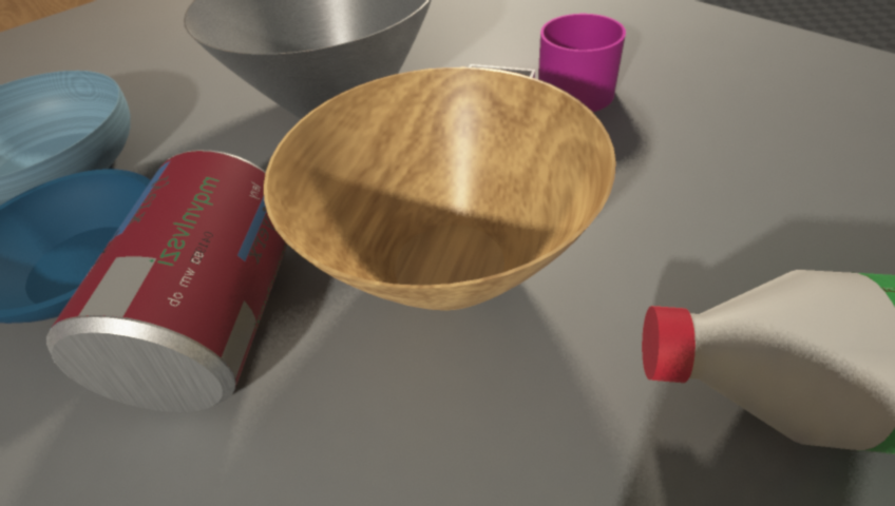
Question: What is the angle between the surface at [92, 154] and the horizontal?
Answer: 80 degrees.

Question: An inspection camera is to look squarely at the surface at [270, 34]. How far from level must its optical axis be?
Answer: 32 degrees.

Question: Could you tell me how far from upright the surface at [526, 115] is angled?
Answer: 27 degrees.

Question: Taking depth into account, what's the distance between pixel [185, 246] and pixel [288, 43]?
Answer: 0.262 m.

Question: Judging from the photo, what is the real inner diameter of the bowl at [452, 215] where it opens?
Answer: 0.153 m.

